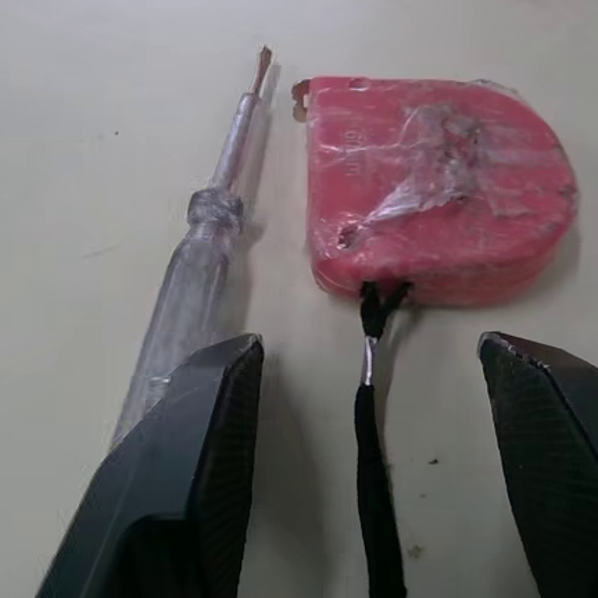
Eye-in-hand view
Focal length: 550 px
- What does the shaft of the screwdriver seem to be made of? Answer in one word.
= Metal
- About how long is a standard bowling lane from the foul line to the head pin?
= It is about 18 metres, or 60 feet, long.
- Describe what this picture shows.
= A clear-handled screwdriver and a worn red tape measure with a black strap lie on a pale surface, with two dark gripper fingers in front.
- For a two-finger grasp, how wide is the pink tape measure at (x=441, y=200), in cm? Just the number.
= 6
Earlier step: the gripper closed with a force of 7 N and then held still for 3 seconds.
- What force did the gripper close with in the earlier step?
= 7 N
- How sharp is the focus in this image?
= Slightly soft
